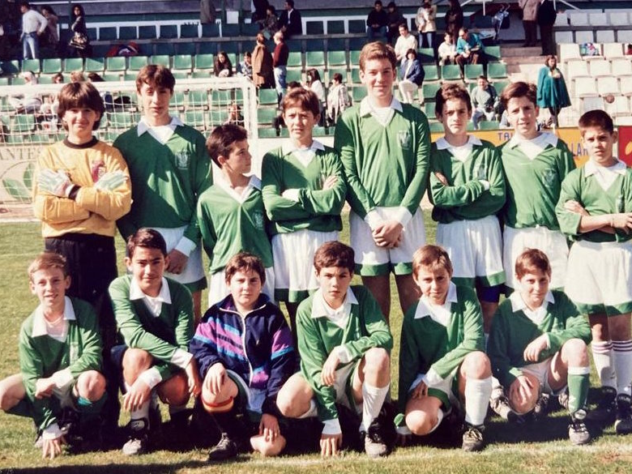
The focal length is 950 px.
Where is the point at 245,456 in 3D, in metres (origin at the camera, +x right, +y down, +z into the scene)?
(-0.33, 1.01, 4.37)

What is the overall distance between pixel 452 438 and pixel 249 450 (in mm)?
973

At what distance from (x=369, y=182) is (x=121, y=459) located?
73.9 inches

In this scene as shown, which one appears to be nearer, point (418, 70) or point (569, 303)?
point (569, 303)

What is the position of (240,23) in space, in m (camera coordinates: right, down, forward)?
(-1.89, -5.33, 23.72)

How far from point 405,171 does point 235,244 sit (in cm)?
98

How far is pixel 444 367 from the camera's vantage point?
14.4ft

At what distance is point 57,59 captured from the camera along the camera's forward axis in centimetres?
2165

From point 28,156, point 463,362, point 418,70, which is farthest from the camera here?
point 418,70

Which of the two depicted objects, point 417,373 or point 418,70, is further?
point 418,70

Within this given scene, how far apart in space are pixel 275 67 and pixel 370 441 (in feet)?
52.6

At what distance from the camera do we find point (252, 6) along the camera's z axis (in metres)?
26.3

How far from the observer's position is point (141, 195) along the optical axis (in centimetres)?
509

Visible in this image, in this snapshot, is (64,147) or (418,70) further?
(418,70)

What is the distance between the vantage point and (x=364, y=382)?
4362 millimetres

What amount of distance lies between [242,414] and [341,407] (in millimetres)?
482

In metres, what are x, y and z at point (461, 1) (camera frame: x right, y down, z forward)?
(3.96, -6.42, 25.63)

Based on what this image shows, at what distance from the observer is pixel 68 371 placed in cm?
451

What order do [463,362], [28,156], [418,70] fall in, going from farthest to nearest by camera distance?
1. [418,70]
2. [28,156]
3. [463,362]

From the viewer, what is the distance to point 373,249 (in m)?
5.04

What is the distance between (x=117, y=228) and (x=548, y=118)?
1401cm

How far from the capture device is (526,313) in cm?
471

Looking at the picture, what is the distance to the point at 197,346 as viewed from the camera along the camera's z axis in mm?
4526
